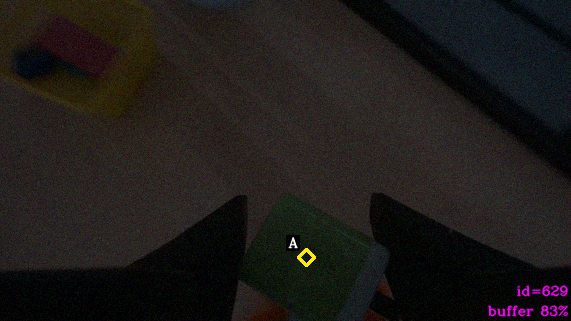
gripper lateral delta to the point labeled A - left: 4 mm
